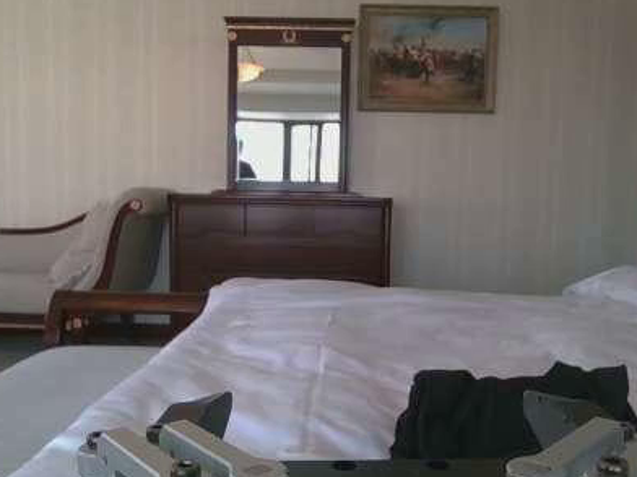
* **Euclidean distance the dresser at x=280, y=237 to the point at x=166, y=64 (feet):** 4.2
* **the point at x=49, y=247 depth (from camera) (feet):** 11.9
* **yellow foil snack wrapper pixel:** no yellow foil snack wrapper in view
* **est. distance the point at x=153, y=5 to the point at x=309, y=169 (feet):** 4.2
